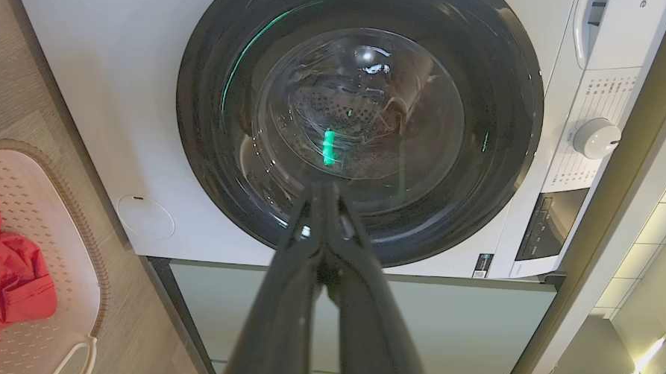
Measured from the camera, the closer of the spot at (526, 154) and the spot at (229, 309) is the spot at (526, 154).
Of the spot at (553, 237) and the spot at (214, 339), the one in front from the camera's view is the spot at (553, 237).
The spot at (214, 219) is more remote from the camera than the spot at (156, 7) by 8.8 inches.
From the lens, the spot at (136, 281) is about 32.5 inches away.
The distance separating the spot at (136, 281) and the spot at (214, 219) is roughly 12.6 inches.
